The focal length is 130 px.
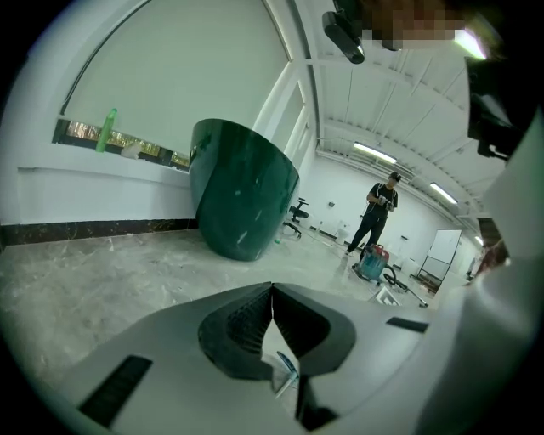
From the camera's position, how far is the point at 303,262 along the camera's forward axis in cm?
122.7

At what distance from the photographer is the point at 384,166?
10.026 feet

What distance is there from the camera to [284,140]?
2.120 meters

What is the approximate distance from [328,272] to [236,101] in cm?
197.8

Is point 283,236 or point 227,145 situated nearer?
point 227,145

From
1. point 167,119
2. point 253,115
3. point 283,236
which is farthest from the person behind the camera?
point 283,236

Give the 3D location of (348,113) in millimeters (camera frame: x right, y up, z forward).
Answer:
(1795, 2418, 2169)

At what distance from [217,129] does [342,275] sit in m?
1.645

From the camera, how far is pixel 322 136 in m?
3.276

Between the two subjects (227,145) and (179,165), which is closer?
(227,145)

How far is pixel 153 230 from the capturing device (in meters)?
0.687

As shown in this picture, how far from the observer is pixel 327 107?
2.297m

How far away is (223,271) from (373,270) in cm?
171.0

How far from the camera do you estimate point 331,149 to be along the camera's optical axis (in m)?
4.078

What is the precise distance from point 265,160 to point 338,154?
489.8 cm

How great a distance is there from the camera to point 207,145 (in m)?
0.454

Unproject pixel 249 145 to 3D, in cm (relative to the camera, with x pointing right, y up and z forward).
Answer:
(-7.7, 26.9, 43.0)

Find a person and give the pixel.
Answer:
(380, 212)
